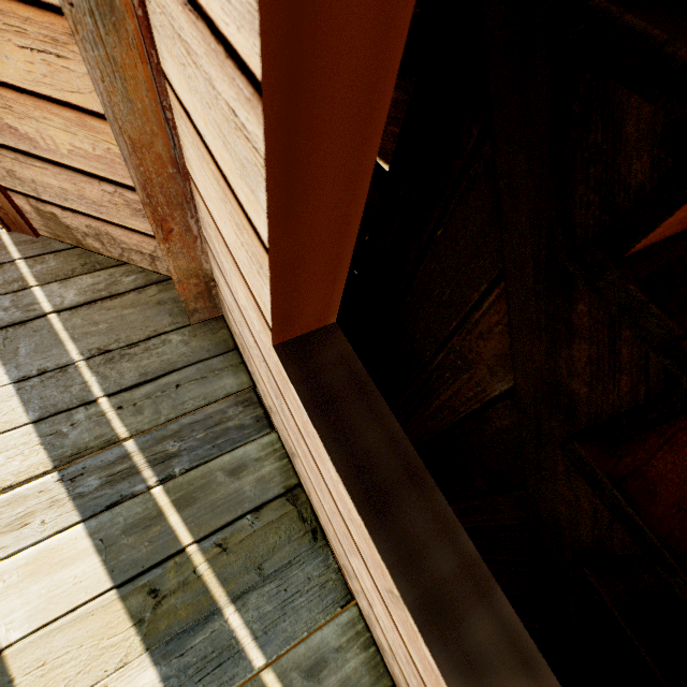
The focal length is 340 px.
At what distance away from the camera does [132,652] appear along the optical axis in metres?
1.14

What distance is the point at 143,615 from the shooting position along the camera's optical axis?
1.19 meters

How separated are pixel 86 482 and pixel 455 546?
140 cm

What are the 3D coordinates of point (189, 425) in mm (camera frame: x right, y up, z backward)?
(-684, -365, -1525)

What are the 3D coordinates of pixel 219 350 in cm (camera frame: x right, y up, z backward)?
(-62, -4, -172)

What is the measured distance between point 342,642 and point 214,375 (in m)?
1.19

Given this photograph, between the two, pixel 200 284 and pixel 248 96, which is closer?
pixel 248 96

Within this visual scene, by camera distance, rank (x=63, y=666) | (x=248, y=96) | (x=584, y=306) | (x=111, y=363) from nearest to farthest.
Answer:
(x=248, y=96) → (x=584, y=306) → (x=63, y=666) → (x=111, y=363)

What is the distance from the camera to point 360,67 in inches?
17.5

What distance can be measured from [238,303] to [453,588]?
3.29 feet

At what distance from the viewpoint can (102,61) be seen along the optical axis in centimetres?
82

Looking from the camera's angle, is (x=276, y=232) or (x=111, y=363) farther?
(x=111, y=363)

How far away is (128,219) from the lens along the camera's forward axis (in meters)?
1.59

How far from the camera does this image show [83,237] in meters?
1.81

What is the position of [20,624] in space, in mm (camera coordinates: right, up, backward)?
(-1060, -923, -1129)

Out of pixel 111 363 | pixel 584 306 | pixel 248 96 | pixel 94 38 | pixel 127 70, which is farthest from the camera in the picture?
pixel 111 363

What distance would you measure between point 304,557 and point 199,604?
1.29ft

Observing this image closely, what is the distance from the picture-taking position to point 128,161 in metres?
1.02

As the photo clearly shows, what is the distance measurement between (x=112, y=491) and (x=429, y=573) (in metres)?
1.28

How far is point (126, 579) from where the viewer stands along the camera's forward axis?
123 centimetres

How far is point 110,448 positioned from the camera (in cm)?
145

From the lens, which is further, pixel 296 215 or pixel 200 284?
pixel 200 284

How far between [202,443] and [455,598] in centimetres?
116
